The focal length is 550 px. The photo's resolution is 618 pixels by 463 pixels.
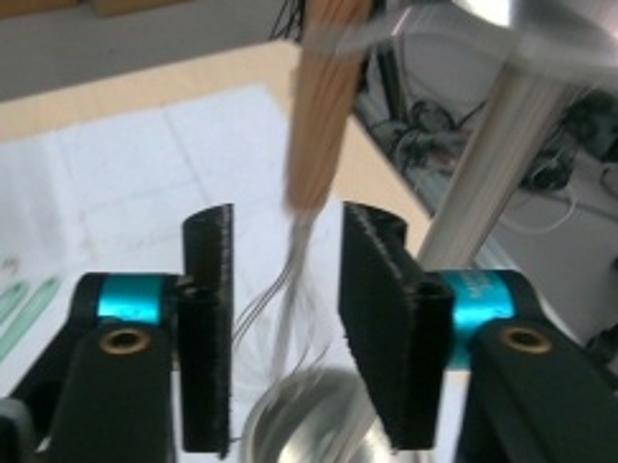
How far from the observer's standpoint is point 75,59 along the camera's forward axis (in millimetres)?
1668

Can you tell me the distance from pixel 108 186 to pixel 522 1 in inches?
20.62

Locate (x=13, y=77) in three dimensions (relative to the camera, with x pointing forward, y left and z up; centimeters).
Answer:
(159.1, 90.8, 47.6)

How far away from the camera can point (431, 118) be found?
1.576 m

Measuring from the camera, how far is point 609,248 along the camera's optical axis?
142.1 centimetres

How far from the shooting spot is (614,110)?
150.7 centimetres

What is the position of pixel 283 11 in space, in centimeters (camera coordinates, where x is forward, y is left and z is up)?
(189.0, 9.2, 75.2)

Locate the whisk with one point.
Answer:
[336, 67]

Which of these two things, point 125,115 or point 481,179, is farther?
point 125,115

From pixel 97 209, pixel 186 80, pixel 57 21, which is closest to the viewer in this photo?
pixel 97 209

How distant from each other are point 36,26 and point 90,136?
1.445m

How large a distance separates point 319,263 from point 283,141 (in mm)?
170

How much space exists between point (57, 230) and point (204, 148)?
186 millimetres

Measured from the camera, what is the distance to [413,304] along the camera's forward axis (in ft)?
0.255

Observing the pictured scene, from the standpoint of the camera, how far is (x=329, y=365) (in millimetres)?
479

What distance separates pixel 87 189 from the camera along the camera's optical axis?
22.21 inches

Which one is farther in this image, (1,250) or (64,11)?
(64,11)

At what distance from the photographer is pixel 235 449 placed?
427mm
